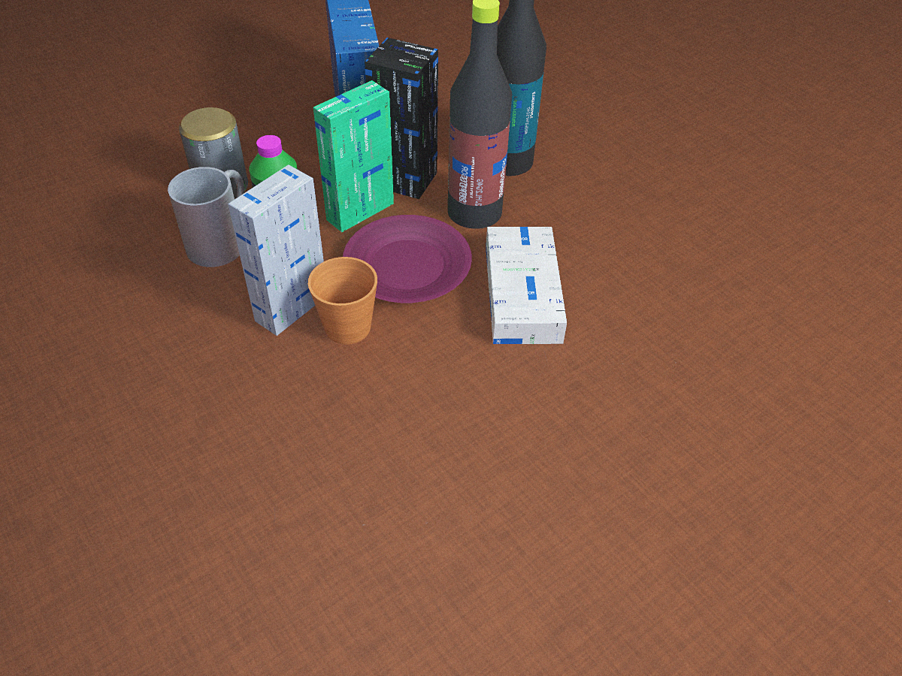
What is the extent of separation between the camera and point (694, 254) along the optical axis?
1.112 metres

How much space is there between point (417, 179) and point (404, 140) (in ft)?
0.202

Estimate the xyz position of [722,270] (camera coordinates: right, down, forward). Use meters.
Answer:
(0.355, -0.088, 1.092)

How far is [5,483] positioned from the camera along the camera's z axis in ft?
2.820

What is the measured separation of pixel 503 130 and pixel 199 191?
39.6cm

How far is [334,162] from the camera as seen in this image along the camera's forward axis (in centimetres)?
104.0

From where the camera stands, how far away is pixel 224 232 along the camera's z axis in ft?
3.434

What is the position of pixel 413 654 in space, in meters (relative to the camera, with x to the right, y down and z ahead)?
(-0.034, 0.285, 0.751)

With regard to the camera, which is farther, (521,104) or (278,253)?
(521,104)

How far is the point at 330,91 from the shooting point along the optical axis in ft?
4.441

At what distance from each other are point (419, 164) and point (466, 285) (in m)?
0.192

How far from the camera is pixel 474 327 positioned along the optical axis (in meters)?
1.016

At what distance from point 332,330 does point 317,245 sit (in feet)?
0.329

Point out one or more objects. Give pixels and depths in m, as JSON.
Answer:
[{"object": "box", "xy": [355, 154], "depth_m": 1.057}]

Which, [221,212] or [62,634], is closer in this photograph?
[62,634]

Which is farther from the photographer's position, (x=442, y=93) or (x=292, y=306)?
(x=442, y=93)

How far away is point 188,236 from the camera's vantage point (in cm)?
104.4

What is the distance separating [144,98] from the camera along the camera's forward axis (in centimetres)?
133.0
